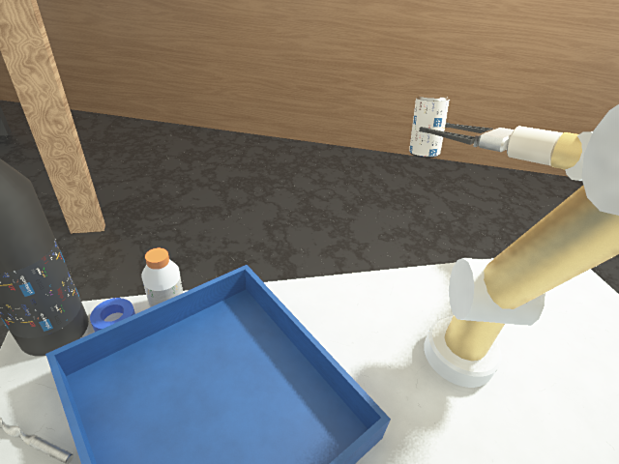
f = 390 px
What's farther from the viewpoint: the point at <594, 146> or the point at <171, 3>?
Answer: the point at <171, 3>
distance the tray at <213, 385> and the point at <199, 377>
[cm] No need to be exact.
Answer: ~2 cm
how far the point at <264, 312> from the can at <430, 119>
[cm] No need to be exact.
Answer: ~51 cm
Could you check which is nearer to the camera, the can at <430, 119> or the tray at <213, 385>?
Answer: the tray
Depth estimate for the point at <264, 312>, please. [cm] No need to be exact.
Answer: ~61 cm
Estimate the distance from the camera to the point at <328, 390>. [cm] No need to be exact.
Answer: ~51 cm
